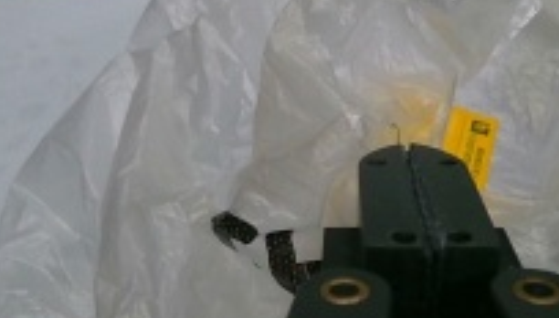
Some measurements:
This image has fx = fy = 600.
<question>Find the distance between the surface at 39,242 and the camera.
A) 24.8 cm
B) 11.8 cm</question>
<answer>A</answer>
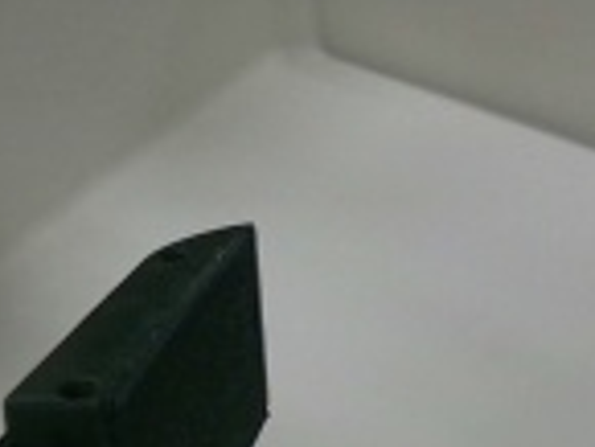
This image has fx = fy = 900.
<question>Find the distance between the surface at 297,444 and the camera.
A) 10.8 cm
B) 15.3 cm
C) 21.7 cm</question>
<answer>C</answer>
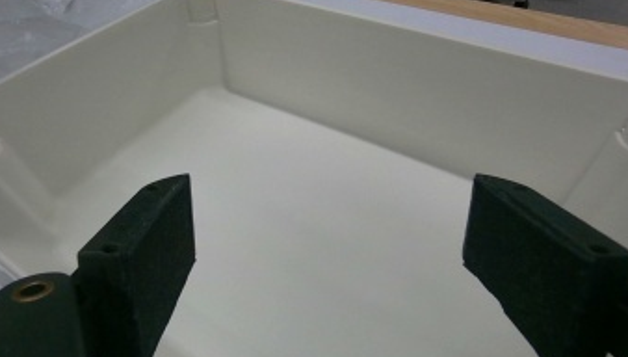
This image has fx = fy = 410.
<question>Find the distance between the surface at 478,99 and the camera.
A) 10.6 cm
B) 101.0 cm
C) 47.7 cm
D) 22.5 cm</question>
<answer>D</answer>
